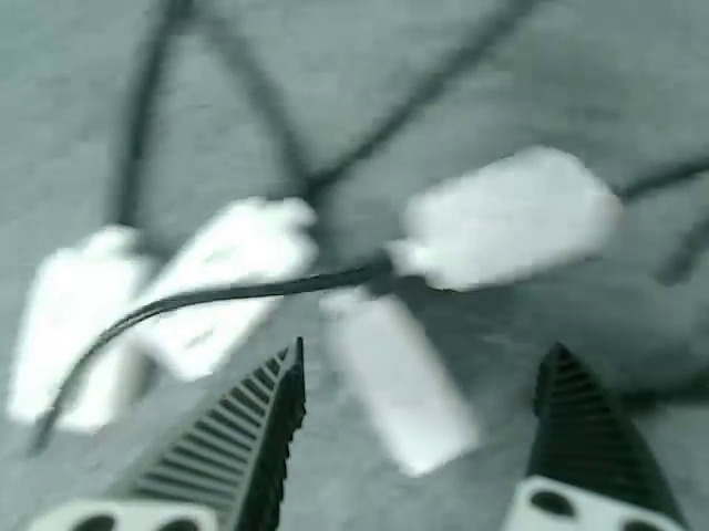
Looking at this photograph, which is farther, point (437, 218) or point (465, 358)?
point (465, 358)

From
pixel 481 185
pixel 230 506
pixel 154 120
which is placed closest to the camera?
pixel 230 506

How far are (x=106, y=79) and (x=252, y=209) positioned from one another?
0.07 metres

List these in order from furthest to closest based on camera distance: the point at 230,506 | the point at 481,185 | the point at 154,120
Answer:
1. the point at 154,120
2. the point at 481,185
3. the point at 230,506

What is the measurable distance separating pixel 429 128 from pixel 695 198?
0.304 ft

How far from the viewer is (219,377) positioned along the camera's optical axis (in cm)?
16.8

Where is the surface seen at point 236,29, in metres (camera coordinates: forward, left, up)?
(0.165, 0.038, 0.078)

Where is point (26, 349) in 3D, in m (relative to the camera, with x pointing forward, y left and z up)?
(0.160, 0.104, -0.026)

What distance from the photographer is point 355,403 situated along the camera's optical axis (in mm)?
168

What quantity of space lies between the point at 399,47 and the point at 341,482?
0.15 metres

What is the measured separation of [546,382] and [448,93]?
104 millimetres

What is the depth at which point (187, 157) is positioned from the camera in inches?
6.55

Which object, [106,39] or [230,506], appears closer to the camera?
[230,506]

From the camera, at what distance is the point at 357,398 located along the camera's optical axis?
0.17 m

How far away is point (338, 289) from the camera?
6.60 inches

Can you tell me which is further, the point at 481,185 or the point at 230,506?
the point at 481,185

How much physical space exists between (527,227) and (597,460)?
0.241ft

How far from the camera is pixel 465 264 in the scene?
5.74 inches

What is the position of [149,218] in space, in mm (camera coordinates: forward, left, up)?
(167, 68, 16)

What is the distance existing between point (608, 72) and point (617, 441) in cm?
13.1

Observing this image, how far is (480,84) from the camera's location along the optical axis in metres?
0.17

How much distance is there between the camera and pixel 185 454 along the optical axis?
0.282ft

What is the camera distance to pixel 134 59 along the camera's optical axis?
0.542 feet
